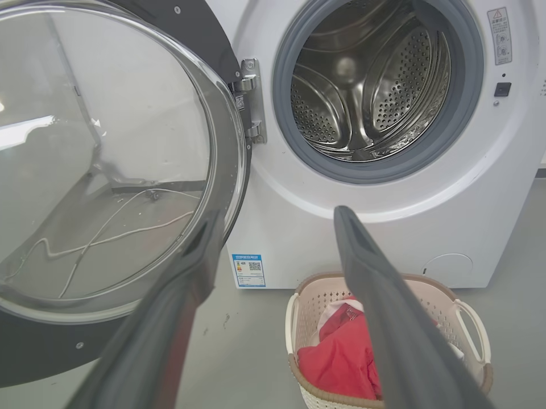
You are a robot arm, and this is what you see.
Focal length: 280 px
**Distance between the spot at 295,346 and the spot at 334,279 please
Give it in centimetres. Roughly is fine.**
16 cm

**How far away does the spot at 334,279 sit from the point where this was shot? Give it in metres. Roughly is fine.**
0.57 m

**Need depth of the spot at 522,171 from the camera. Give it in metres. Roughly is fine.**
0.46 m

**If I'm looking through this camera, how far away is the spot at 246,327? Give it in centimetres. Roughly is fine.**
66 cm

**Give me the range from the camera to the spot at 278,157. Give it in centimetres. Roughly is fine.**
53 cm

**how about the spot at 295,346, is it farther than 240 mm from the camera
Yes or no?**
yes

